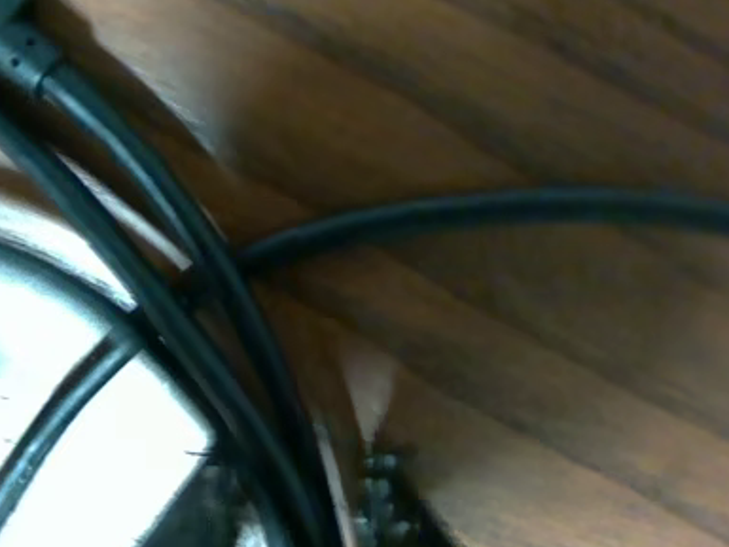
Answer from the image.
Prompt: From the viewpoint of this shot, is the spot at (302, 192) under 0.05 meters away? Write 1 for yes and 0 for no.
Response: 0

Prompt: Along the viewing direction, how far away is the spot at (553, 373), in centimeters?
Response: Approximately 9.2 centimeters.

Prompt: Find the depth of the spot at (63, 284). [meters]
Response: Approximately 0.080 meters.

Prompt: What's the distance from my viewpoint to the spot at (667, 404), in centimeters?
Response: Approximately 9.6 centimeters.

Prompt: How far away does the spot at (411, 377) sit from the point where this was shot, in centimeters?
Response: Approximately 9.0 centimeters.

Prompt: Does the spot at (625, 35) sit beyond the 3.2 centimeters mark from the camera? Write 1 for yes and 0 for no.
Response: 1

